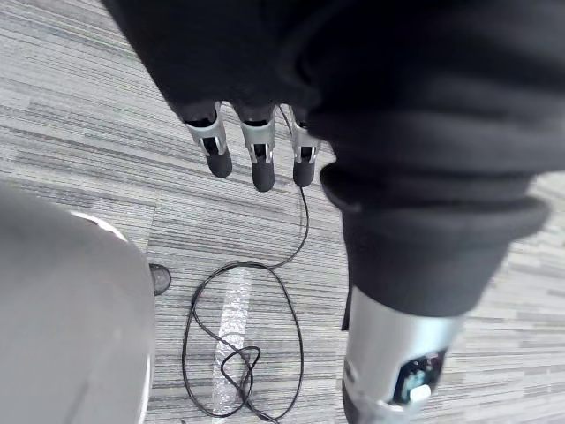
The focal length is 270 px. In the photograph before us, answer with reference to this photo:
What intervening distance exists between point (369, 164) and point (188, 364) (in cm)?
65.6

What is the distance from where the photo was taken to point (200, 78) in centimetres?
8.8

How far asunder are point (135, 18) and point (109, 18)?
2.397ft

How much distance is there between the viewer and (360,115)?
2.48 inches

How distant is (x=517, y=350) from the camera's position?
1.045m

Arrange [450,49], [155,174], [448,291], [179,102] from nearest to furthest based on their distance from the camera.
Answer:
[450,49] < [448,291] < [179,102] < [155,174]

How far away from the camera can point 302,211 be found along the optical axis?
2.387 feet

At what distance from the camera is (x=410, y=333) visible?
0.078m

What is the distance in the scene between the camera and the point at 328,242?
75.1 centimetres

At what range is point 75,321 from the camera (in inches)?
5.86

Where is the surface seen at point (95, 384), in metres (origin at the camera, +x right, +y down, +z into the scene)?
(-0.108, 0.091, 0.151)

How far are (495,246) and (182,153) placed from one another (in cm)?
64.2

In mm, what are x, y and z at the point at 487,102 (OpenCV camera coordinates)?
(38, -23, 51)

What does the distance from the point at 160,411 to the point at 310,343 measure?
35.9 centimetres

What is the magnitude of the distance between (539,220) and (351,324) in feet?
0.199

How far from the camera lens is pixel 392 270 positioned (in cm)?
7.3

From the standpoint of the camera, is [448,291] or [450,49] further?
[448,291]

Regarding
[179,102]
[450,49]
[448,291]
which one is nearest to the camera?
[450,49]

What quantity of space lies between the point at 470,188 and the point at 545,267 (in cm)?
159.9

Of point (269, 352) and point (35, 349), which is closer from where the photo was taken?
point (35, 349)

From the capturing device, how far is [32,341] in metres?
0.127

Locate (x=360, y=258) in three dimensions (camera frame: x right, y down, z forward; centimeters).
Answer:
(2.1, 1.1, 8.0)
